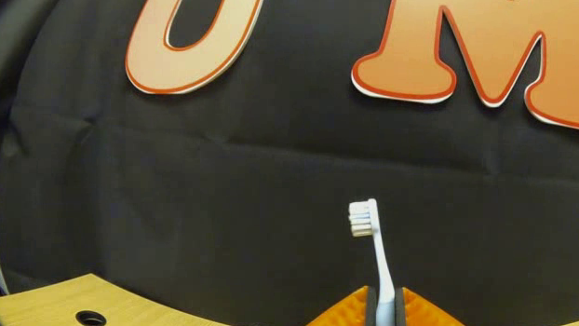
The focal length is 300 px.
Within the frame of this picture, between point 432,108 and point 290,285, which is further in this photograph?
point 290,285

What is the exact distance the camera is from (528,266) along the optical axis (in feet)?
0.939

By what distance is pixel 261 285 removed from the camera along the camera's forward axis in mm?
388

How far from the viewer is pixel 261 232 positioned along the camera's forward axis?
381mm

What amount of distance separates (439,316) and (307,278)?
294 mm

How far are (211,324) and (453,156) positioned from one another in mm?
477

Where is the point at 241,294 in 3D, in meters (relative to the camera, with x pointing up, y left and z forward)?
(-0.215, 0.083, 0.399)

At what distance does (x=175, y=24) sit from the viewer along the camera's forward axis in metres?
0.410

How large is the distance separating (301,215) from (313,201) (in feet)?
0.085

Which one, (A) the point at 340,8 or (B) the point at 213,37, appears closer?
(A) the point at 340,8

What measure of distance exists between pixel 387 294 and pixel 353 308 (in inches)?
0.84

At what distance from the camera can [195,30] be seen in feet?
1.307

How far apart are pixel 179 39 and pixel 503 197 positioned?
1.725 ft

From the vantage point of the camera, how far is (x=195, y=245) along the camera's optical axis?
412 millimetres

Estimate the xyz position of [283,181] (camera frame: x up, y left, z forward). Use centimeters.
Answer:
(-2.5, 0.8, 36.8)

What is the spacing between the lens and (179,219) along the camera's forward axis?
1.366ft

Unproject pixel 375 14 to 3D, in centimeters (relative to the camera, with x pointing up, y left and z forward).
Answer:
(21.7, -9.7, 32.6)

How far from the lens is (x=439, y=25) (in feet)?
0.995

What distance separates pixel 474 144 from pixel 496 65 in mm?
122

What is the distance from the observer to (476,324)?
310 mm
